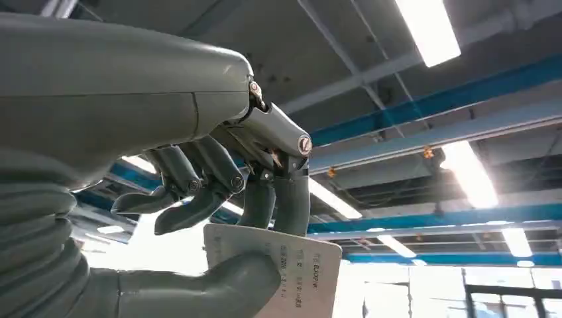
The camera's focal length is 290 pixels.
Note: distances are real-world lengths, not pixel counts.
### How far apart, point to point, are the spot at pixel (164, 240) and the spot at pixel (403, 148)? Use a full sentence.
In the real scene, the spot at pixel (164, 240) and the spot at pixel (403, 148) are separated by 350.8 centimetres, point to point.

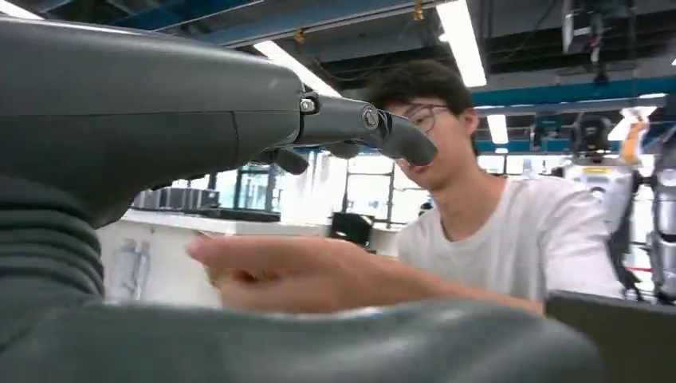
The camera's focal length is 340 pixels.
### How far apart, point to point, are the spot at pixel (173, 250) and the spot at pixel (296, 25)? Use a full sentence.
In the real scene, the spot at pixel (173, 250) and the spot at pixel (296, 25) are separated by 245.3 centimetres, point to point.

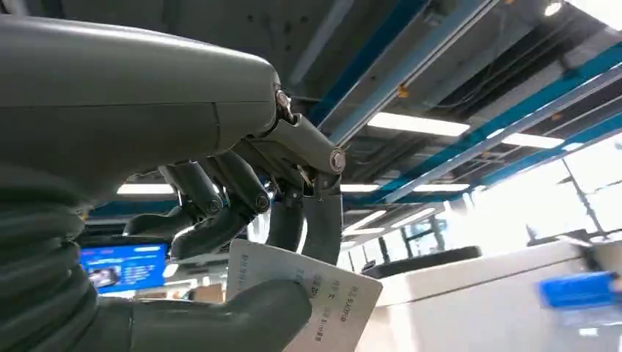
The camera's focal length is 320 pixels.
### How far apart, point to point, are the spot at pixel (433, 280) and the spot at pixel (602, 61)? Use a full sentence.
In the real scene, the spot at pixel (433, 280) and the spot at pixel (602, 61) are separated by 409.6 centimetres, point to point.

